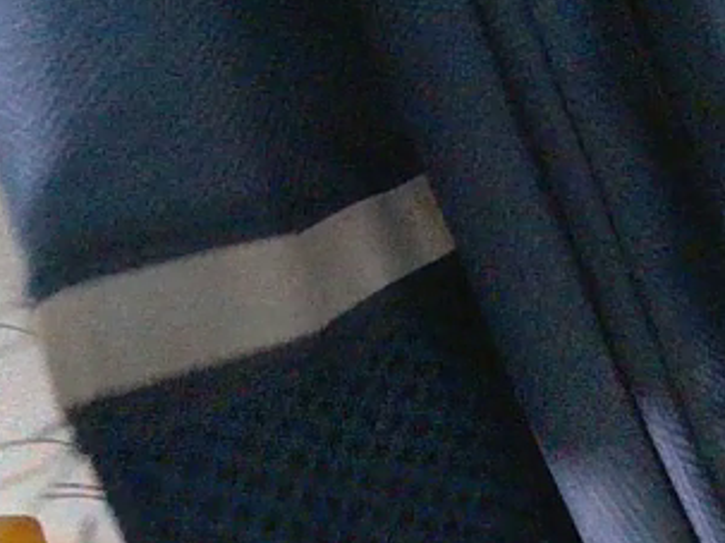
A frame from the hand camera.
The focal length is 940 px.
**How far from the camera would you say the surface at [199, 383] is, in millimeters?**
105 millimeters

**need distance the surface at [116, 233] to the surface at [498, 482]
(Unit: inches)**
2.2 inches

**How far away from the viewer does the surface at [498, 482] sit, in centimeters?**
11.6 centimeters

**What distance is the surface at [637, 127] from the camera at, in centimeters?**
11.5 centimeters

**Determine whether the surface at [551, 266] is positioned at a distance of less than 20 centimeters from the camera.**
yes

